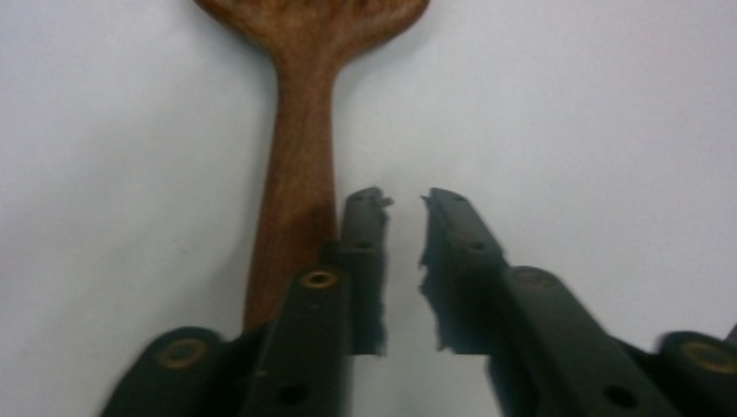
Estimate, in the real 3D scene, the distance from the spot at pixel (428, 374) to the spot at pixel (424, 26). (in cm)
Roughly 12.7 centimeters.

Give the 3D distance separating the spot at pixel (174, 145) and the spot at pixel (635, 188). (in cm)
Roughly 17.2 centimeters.

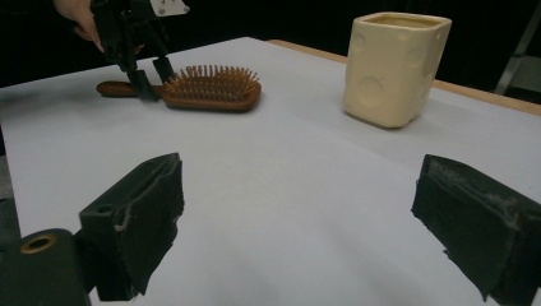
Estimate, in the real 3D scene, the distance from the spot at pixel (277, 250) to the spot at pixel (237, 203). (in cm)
Roughly 5.5 centimeters.

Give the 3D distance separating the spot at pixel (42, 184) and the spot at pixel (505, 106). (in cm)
Roughly 54.8 centimeters.

